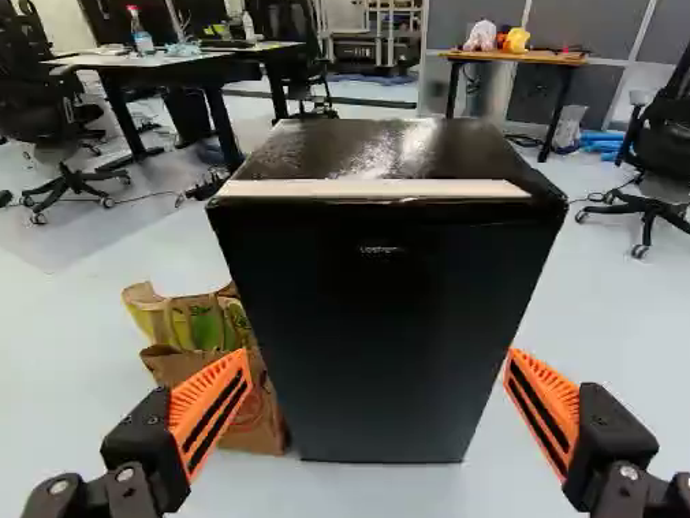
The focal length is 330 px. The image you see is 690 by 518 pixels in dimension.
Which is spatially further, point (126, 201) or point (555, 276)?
point (126, 201)

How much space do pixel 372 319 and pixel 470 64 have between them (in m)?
3.222

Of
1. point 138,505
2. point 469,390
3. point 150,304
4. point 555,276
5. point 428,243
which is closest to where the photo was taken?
point 138,505

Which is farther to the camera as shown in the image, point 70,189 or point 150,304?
point 70,189

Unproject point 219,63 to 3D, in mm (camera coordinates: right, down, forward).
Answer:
(-668, -1047, 1904)

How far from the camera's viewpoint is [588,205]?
6.310 feet

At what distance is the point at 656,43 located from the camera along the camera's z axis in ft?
7.280

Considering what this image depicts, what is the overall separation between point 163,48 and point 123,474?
106.32 inches

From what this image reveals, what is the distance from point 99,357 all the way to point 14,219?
1.707 meters

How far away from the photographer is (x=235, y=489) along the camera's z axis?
83.7 cm

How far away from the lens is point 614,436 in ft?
0.317

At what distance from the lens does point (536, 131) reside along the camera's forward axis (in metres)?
2.843

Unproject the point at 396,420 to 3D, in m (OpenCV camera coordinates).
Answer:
(0.117, 0.364, 0.702)

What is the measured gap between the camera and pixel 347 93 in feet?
15.440

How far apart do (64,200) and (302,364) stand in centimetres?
272.8

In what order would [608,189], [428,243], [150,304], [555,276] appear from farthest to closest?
[608,189] > [555,276] > [150,304] > [428,243]

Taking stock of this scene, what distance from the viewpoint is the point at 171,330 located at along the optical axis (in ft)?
3.630

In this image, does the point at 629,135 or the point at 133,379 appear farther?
the point at 629,135

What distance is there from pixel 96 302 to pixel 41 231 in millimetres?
1013

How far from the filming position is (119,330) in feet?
4.490

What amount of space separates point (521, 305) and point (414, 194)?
23.8 centimetres

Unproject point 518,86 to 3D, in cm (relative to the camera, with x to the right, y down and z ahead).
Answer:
(149.9, -147.9, 279.4)

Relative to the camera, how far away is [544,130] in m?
2.791
